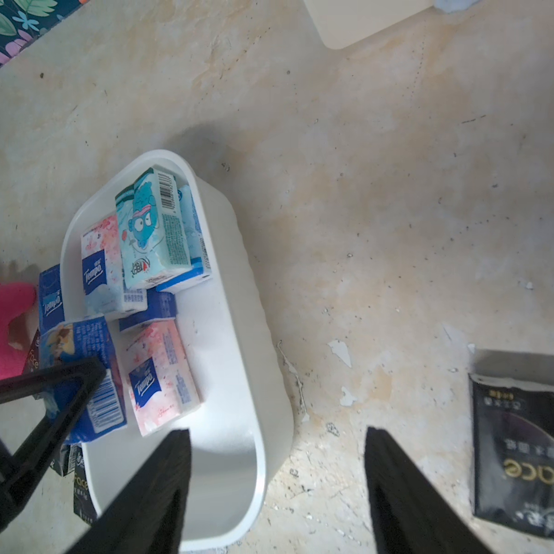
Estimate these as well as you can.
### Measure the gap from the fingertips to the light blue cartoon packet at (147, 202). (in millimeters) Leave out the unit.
178

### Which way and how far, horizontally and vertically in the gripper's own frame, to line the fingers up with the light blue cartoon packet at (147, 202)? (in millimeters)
left by 84, up by 30

